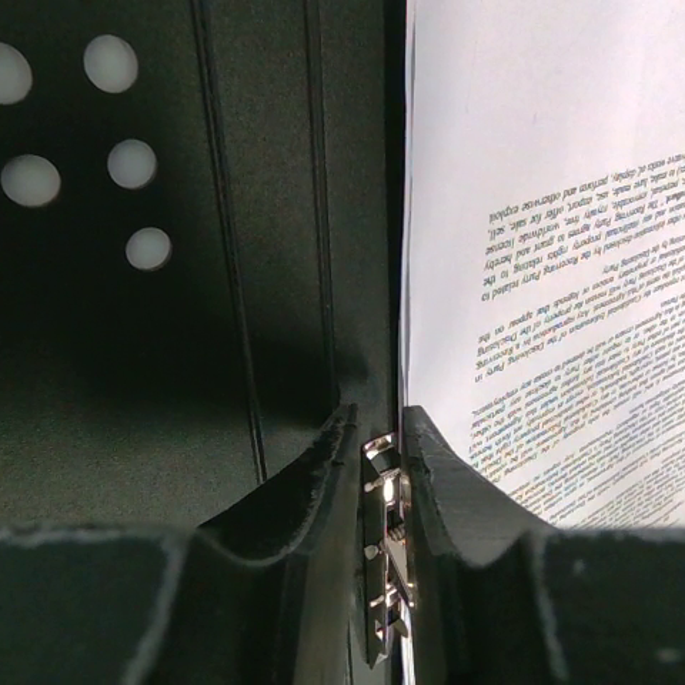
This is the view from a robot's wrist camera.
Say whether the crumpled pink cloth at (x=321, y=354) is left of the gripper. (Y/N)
This image doesn't seem to have a crumpled pink cloth in it.
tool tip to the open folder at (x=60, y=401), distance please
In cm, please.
The open folder at (x=60, y=401) lies roughly 7.0 cm from the fingertips.
